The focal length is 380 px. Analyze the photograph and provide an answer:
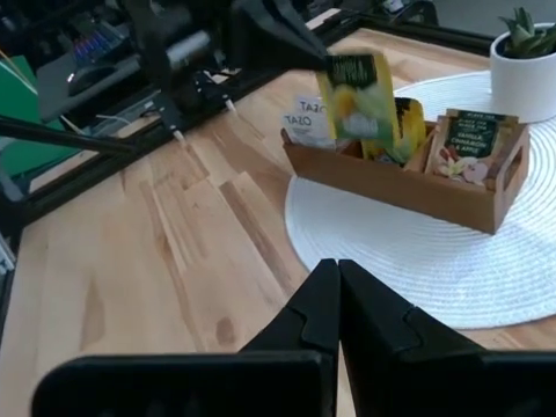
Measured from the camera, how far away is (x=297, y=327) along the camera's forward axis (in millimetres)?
66

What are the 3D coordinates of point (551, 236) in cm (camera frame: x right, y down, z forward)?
(22.0, 2.3, 28.4)

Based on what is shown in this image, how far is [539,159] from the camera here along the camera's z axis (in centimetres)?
34.2

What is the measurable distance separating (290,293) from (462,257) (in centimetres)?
15.6

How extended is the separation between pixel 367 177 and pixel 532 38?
0.21 metres

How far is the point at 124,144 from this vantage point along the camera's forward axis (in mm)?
686

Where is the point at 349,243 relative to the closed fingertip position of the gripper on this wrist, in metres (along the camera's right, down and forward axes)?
(0.051, 0.016, 0.256)

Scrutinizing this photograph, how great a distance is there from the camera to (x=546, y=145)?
0.35 metres

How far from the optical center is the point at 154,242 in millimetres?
494

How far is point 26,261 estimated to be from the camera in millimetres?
588

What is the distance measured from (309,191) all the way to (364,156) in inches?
3.40

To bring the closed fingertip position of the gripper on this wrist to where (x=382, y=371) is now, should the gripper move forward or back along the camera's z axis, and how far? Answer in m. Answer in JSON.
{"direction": "back", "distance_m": 0.045}

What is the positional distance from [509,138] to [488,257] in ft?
0.33

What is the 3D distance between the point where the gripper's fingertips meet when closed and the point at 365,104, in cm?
20.9

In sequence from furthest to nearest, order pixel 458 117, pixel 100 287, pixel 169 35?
pixel 100 287, pixel 458 117, pixel 169 35

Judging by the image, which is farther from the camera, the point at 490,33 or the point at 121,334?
the point at 490,33

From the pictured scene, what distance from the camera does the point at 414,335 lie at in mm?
61

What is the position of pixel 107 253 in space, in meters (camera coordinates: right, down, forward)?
(-0.228, 0.060, 0.519)

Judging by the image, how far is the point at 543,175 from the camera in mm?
326

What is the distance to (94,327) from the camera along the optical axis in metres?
0.42

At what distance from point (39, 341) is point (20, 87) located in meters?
3.05

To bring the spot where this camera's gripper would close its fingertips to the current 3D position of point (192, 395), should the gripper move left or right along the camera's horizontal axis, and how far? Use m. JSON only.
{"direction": "left", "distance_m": 0.027}

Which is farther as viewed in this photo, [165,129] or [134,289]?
[165,129]

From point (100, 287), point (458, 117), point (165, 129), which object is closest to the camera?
point (458, 117)

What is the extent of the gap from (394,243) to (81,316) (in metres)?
0.36

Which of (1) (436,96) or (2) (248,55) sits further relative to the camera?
(1) (436,96)

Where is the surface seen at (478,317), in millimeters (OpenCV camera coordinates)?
(148, 81, 265)
